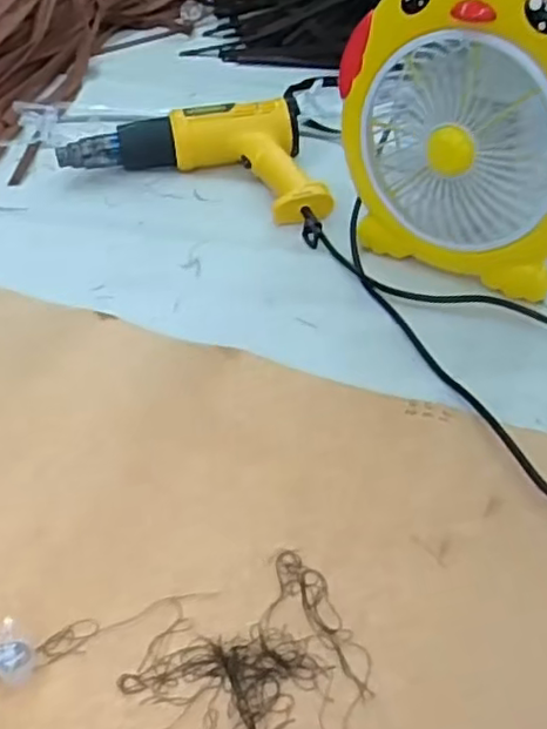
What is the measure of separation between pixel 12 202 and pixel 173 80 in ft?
1.31

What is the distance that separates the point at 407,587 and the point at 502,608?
2.18 inches

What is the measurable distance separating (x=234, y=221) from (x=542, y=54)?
34.9 cm

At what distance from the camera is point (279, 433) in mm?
557

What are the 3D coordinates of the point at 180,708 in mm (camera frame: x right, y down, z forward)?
(-49, 182, 406)

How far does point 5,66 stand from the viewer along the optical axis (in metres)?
1.03

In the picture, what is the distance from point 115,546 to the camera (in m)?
0.49

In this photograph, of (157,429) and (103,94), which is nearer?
(157,429)

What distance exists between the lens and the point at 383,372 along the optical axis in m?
0.60

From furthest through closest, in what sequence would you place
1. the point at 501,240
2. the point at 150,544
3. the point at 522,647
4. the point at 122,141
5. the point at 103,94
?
the point at 103,94
the point at 122,141
the point at 501,240
the point at 150,544
the point at 522,647

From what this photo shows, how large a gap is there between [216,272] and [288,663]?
1.294ft

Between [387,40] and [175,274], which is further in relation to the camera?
[175,274]

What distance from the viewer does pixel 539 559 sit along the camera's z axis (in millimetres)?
451

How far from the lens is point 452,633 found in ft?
1.41

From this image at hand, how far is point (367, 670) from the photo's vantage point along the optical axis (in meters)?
0.42

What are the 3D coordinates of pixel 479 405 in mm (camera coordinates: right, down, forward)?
(154, 30, 555)

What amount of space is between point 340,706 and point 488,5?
0.49 metres

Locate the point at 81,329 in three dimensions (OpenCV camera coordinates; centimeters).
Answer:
(-16.5, -3.1, 64.8)

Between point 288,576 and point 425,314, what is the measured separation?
280 mm

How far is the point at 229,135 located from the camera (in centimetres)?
83.5

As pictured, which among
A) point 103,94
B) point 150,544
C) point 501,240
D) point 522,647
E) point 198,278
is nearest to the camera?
point 522,647

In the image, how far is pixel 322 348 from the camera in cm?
63.5

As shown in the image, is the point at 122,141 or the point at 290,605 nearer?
the point at 290,605
